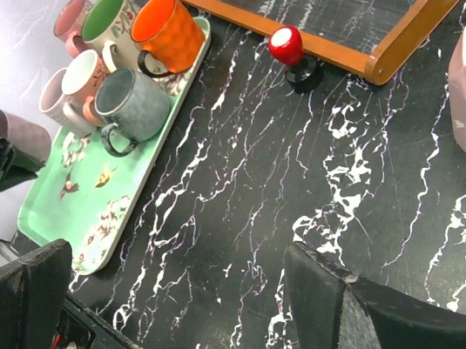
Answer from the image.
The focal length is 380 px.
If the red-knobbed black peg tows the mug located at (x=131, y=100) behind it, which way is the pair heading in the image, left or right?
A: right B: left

A: right

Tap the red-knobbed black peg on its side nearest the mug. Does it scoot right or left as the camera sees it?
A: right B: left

A: right

